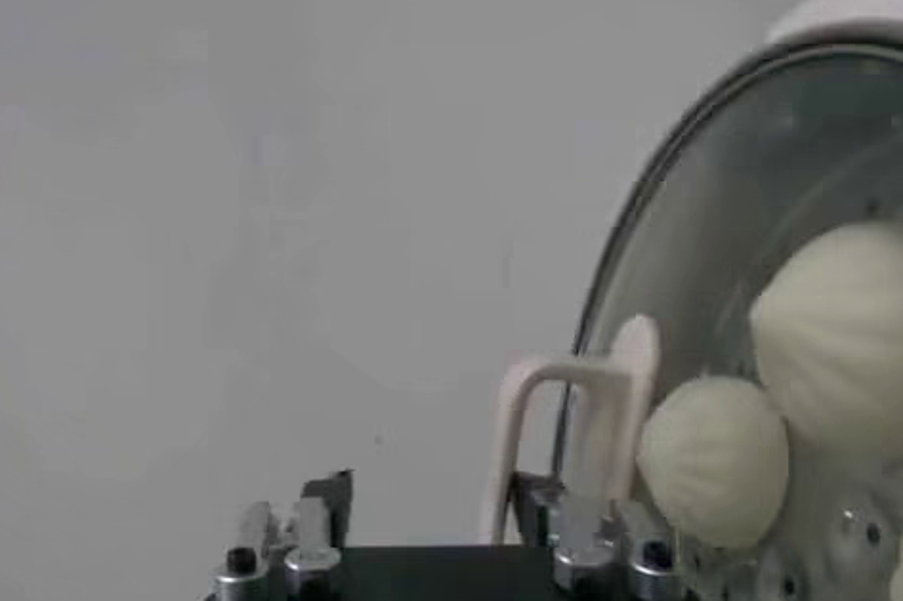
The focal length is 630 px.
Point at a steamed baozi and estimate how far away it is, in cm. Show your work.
Location: (716, 451)
Endpoints: (713, 378), (713, 544)
Apparent span = 544 − 378 = 166 px
Physical span ≈ 7.5 cm
Depth = focal length × physical span ÷ apparent span = 630 × 7.5 ÷ 166 = 28.5 cm
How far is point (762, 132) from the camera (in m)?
0.231
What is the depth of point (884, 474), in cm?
21.9
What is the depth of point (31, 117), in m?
0.529
